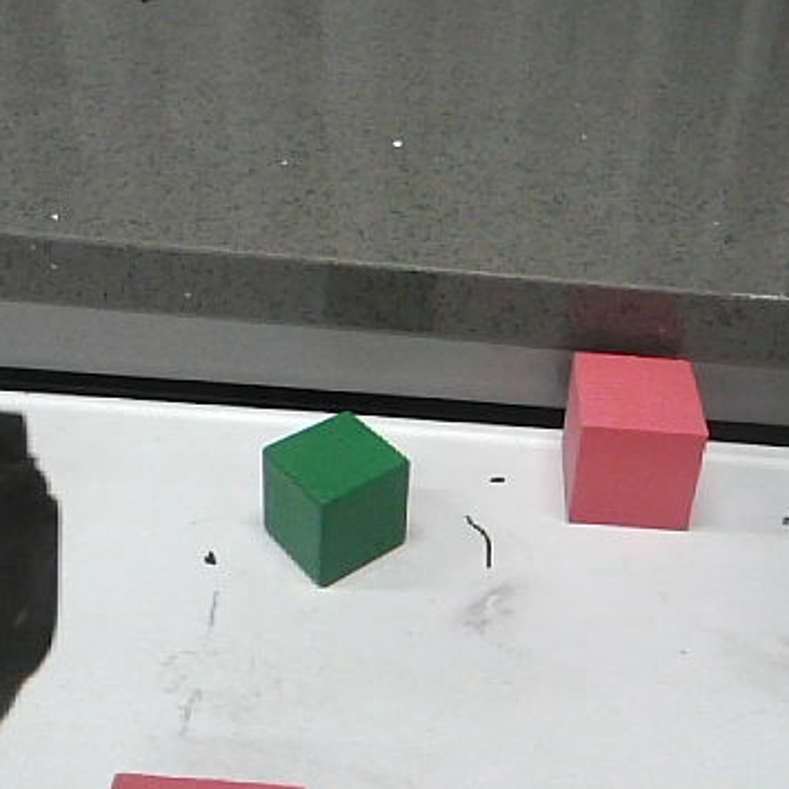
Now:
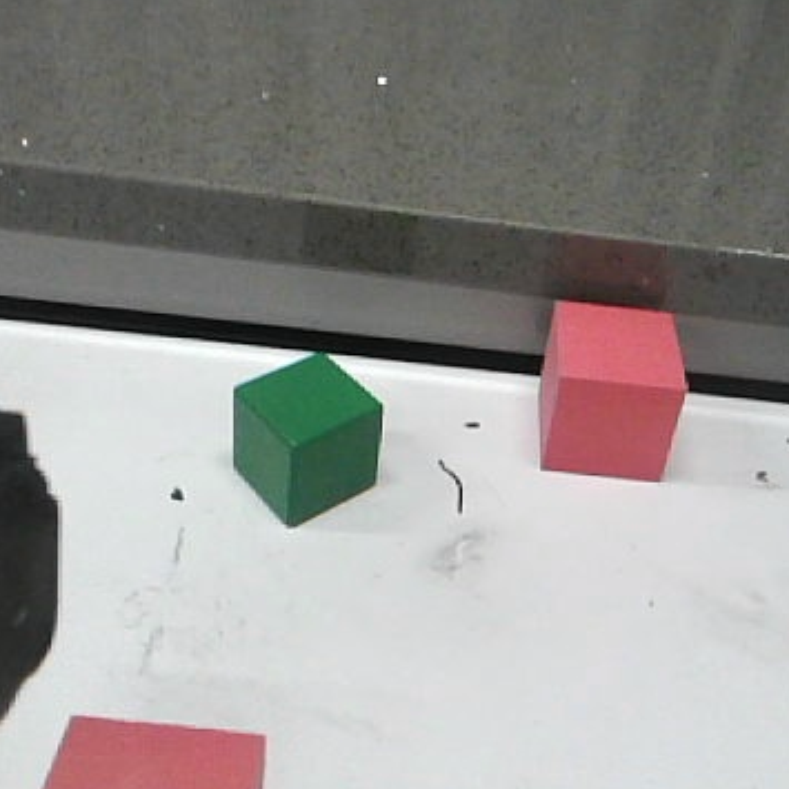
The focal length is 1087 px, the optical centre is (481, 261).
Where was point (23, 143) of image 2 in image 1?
[53, 218]
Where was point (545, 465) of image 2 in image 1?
[571, 517]
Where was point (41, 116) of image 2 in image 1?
[70, 192]
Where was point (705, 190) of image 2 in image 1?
[717, 238]
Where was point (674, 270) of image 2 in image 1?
[690, 318]
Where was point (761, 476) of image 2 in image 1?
[786, 521]
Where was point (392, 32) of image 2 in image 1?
[405, 96]
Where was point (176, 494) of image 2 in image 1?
[210, 558]
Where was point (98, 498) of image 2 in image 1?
[134, 564]
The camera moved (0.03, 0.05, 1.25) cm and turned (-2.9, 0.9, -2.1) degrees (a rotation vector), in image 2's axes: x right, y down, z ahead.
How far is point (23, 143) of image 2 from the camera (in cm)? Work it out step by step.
Same point in image 1: (53, 218)
Lens distortion: small
With the camera's turn undone = (53, 218) rotated by (2.9, -0.9, 2.1) degrees = (34, 146)
Disparity in x = 34 - 23 = 11 px
Pixels from centre = 34 - 481 = -447 px
Depth = (focal length * move right - pixels from centre * move ahead) / disparity = (1087 * 0.03 - (-447) * 1.25) / 11 = (32.61 - (-558.75)) / 11 = 591.36 / 11 = 53.8 cm
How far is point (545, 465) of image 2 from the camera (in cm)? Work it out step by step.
Same point in image 1: (571, 517)
Lens distortion: small
With the camera's turn undone = (571, 517) rotated by (2.9, -0.9, 2.1) degrees = (545, 462)
Disparity in y = 462 - 465 = -3 px, too small to triangulate
Depth by eye: about 52.1 cm
